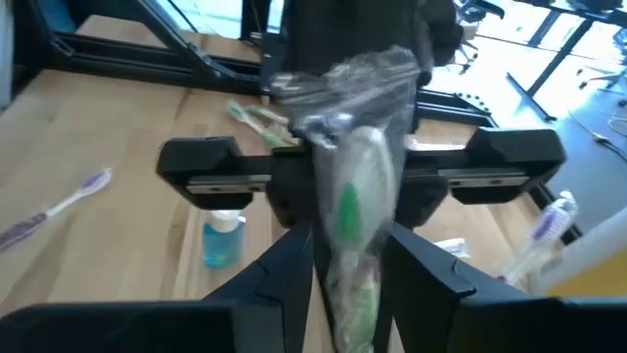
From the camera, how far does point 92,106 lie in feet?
1.312

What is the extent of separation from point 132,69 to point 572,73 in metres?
4.063

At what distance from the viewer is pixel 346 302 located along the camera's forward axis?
0.105m

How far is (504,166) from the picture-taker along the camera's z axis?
137 millimetres

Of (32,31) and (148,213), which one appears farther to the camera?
(32,31)

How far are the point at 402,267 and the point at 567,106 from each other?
136.51 inches

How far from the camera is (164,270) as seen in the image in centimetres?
28.6

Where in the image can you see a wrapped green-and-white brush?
(354, 212)

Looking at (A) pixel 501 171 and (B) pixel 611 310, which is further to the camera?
(A) pixel 501 171

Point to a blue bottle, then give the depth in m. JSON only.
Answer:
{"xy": [224, 238], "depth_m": 0.257}

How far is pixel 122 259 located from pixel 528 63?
390.8 centimetres

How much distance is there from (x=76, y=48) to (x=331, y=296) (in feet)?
1.745

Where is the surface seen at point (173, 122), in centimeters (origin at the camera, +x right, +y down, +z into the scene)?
(-19.1, -7.0, 41.4)

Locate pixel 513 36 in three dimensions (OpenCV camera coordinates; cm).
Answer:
(203.1, -145.6, 329.2)

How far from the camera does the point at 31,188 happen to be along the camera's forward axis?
0.307 meters

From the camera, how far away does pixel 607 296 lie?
11.35 inches

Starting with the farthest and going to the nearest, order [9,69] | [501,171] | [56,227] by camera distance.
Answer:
[9,69]
[56,227]
[501,171]

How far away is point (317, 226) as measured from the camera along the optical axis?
0.383 ft

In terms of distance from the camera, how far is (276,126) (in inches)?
17.59
